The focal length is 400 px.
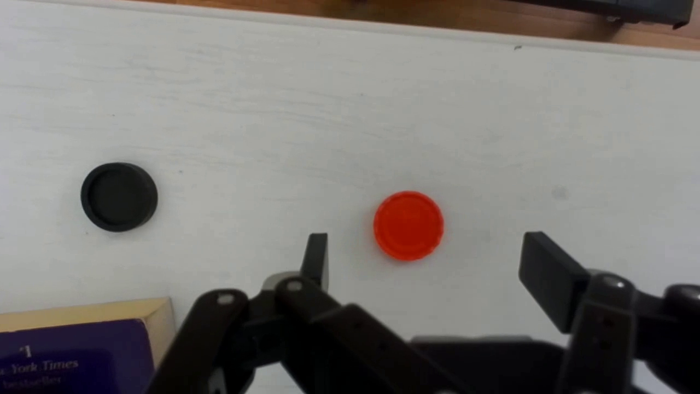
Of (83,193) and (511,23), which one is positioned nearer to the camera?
(83,193)

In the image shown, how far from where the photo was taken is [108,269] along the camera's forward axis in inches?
7.50

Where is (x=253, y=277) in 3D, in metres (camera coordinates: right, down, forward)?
(-0.047, 0.037, 0.190)

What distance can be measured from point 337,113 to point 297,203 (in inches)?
1.81

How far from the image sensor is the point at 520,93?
183 mm

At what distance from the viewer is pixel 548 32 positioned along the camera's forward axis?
791 millimetres

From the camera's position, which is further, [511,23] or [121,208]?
[511,23]

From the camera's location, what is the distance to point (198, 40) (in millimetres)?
183

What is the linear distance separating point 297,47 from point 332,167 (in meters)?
0.056

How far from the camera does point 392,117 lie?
0.605 feet

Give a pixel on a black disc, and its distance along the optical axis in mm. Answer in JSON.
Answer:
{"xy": [119, 197], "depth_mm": 184}

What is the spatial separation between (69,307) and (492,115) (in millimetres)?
219

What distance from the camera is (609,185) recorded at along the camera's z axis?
0.186 metres

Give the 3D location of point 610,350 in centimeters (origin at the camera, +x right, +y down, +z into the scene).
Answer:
(5.3, 3.1, 8.3)

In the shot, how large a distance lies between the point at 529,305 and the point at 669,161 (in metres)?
0.092

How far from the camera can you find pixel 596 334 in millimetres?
89

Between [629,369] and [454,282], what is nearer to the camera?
[629,369]

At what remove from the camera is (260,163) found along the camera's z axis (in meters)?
0.186
